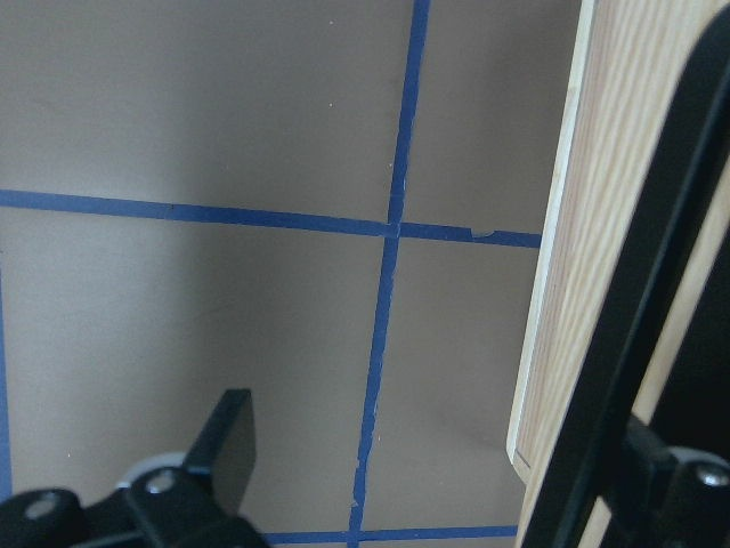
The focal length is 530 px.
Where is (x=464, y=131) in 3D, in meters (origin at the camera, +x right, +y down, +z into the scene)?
(0.058, -0.089, 0.341)

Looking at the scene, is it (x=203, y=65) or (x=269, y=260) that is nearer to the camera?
(x=203, y=65)

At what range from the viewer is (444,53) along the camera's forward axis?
326 millimetres

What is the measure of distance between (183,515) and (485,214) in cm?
29.9

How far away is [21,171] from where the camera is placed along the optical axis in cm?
30.5

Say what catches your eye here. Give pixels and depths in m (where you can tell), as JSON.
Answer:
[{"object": "bar", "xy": [650, 284], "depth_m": 0.102}, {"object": "panel", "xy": [570, 284]}]

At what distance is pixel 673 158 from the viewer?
0.321 feet

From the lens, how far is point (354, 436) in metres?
0.383

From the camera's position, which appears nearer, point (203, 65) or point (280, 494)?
point (203, 65)

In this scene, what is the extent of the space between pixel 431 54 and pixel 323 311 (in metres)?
0.176

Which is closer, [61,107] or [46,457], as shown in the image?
[61,107]

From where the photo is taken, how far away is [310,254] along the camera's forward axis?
0.344 metres

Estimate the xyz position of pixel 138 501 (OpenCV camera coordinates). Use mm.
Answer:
(-41, 40, 93)

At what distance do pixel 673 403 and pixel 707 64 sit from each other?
94mm

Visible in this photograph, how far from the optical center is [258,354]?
14.01 inches

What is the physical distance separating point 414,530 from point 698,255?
13.68 inches

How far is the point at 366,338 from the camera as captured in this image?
366 millimetres

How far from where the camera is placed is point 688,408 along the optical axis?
148mm
